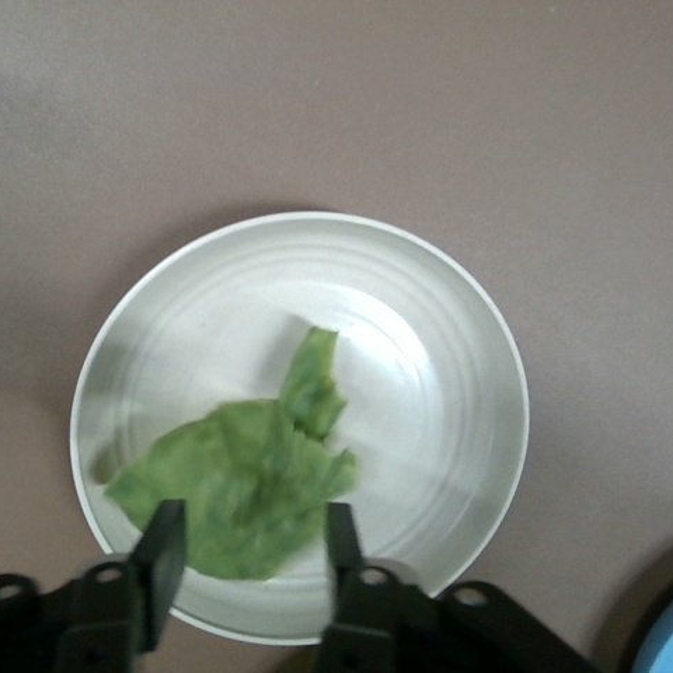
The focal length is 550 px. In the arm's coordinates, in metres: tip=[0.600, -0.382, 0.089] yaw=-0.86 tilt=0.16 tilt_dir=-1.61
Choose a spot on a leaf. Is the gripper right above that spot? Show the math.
Leaf: at (236, 484)
Where the gripper would land: (245, 463)
Gap right in the image ≈ -0.004 m
Gap up in the image ≈ -0.008 m
Image right, in the arm's axes = (cos(yaw), sin(yaw)) = (cos(-0.86), sin(-0.86)) = (0.652, -0.758)
Image up, in the arm's axes = (-sin(yaw), cos(yaw)) = (0.758, 0.652)
Move = gap right · image right + gap up · image up = -0.004 · (0.652, -0.758) + (-0.008) · (0.758, 0.652) = (-0.009, -0.002) m
Goal = tip + move = (0.600, -0.382) + (-0.009, -0.002) = (0.591, -0.384) m
Distance to move = √((-0.009)² + (-0.002)²) = 0.009 m
Lined up (within 0.02 m)? 0.009 < 0.02, so yes
